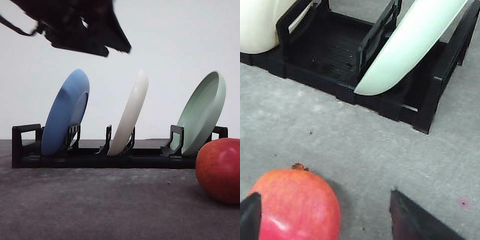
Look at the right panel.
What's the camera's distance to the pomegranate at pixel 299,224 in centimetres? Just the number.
22.8

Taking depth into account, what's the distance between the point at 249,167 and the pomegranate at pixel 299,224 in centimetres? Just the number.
12.6

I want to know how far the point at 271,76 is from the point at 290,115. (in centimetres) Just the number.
6.5

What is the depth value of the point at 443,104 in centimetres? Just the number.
37.8

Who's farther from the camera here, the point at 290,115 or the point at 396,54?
point at 290,115

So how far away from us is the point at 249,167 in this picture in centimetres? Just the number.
33.0

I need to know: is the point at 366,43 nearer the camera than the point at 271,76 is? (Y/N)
Y

